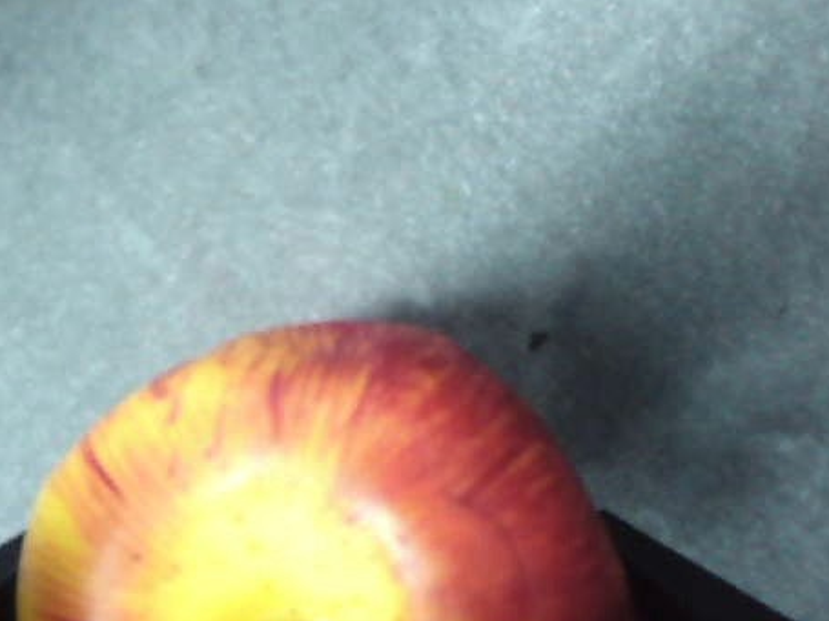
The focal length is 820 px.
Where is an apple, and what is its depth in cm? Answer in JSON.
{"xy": [323, 559], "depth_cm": 7.8}
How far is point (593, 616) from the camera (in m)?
0.079
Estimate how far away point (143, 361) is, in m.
0.145
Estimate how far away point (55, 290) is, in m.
0.148
